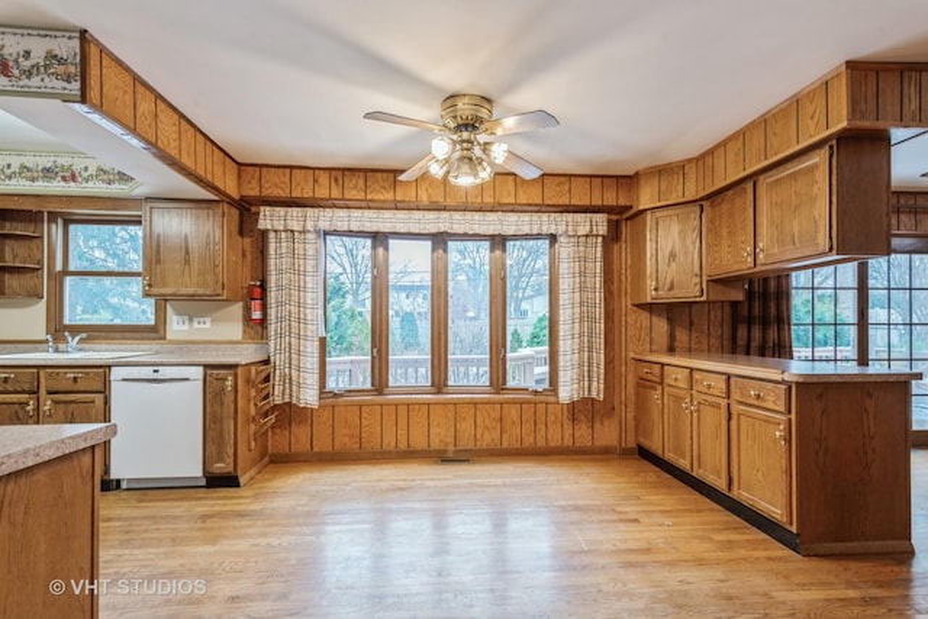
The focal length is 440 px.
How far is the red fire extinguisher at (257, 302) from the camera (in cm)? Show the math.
Opposite edges: (256, 281), (256, 324)
Physical span ≈ 34.8 cm
Apparent span = 324 − 281 = 43 px
Distance = focal length × physical span ÷ apparent span = 440 × 34.8 ÷ 43 = 356.1 cm
